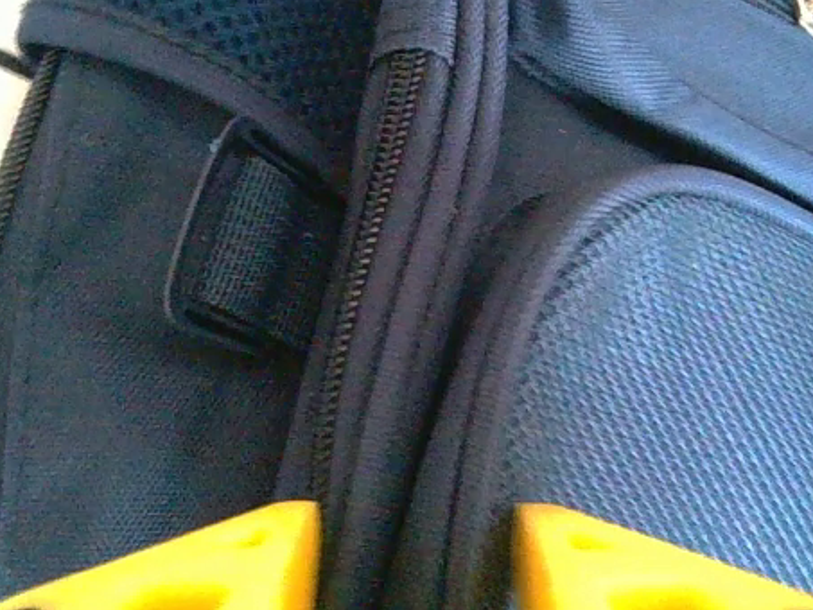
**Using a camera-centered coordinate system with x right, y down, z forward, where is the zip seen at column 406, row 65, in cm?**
(0.0, -3.1, 10.5)

